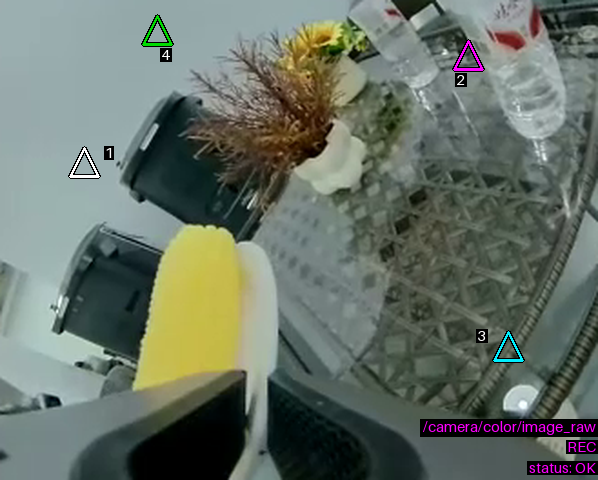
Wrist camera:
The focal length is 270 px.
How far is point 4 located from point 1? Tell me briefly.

The straight-line distance between point 4 and point 1 is 97.5 centimetres.

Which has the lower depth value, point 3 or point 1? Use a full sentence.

Comparing point 3 and point 1, the smaller distance from the camera belongs to point 3.

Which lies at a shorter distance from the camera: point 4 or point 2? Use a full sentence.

When point 4 and point 2 are compared by distance to the camera, the closer is point 2.

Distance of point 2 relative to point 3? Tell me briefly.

Point 3 and point 2 are 43.0 centimetres apart.

